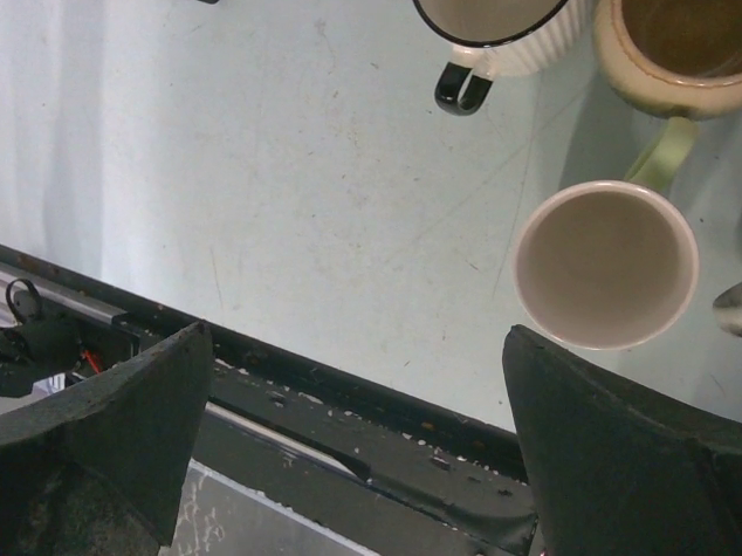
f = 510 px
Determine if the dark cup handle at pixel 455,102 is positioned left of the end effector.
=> No
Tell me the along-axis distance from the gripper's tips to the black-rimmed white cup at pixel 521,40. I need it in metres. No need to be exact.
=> 0.16
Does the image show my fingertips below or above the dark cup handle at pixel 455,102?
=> Below
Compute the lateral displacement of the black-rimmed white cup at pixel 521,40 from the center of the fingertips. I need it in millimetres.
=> 78 to the right
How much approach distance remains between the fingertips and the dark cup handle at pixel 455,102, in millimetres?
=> 160
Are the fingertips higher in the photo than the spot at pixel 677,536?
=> Yes
